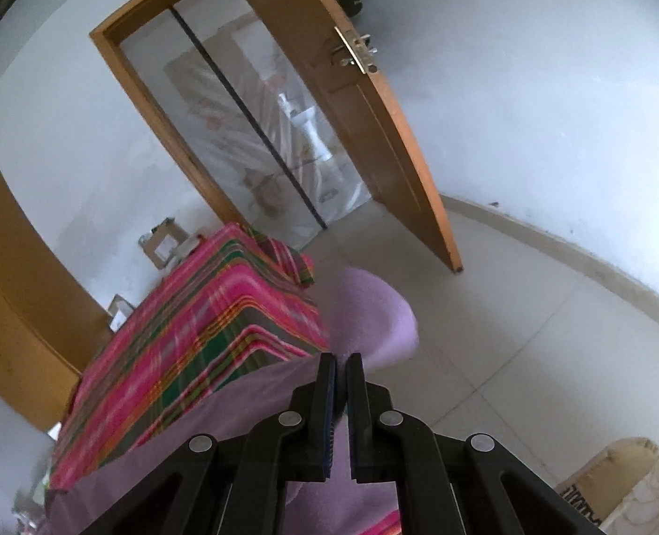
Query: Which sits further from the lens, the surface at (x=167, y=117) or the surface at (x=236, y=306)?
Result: the surface at (x=167, y=117)
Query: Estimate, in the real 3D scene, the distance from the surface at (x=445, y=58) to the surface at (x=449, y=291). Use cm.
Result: 89.5 cm
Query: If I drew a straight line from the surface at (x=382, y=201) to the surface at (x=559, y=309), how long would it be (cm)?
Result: 122.3 cm
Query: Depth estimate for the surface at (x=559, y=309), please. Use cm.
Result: 72.5 cm
